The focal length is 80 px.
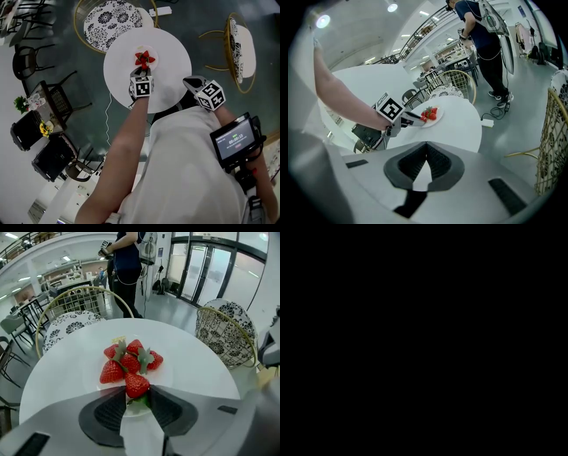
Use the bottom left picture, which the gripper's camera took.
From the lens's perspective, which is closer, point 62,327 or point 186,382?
point 186,382

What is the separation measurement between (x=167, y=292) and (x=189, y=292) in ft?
3.642

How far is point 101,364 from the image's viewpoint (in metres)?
0.129

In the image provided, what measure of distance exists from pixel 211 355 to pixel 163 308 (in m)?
2.387

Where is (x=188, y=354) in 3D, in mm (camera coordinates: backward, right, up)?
(-175, 116, -25)

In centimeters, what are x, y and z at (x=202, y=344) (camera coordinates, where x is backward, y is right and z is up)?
(-20.9, 18.6, 0.1)

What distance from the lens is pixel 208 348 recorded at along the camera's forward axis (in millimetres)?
198

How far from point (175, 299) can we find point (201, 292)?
3.488 ft

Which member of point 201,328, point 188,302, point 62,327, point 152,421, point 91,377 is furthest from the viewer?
point 188,302

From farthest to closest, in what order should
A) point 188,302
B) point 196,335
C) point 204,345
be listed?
point 188,302 > point 196,335 > point 204,345

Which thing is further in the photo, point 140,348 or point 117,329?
point 117,329

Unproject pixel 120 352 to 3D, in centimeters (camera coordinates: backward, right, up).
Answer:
(-11.9, -3.0, -1.2)

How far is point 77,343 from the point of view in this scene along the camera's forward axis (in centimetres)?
16.6

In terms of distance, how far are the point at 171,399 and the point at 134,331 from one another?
0.586 ft

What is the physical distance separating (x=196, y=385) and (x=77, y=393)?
205 millimetres

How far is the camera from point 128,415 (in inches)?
3.34

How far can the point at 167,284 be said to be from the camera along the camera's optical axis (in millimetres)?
3162

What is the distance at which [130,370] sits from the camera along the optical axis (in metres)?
0.111

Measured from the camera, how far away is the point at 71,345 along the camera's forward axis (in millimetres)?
158

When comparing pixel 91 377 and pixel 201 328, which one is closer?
pixel 91 377

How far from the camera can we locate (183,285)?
2.774 metres

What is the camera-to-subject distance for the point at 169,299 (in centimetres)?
299.5

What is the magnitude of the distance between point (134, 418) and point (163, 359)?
108 mm
